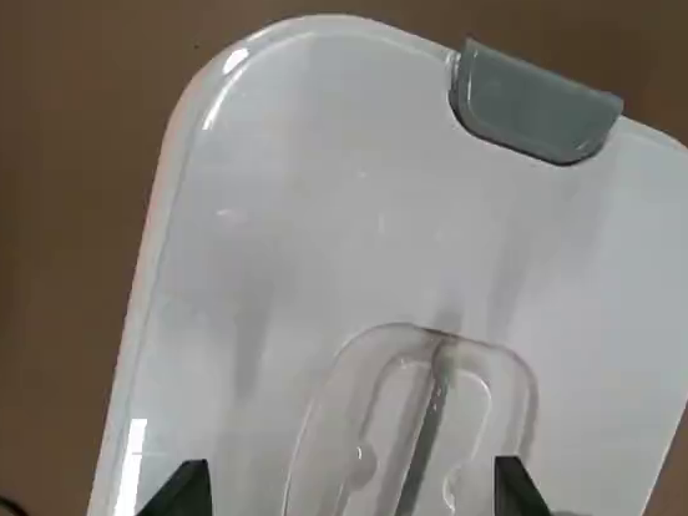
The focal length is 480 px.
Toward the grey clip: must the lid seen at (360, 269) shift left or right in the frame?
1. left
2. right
2
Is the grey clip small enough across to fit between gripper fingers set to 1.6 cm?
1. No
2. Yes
1
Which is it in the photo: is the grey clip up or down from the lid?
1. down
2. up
2
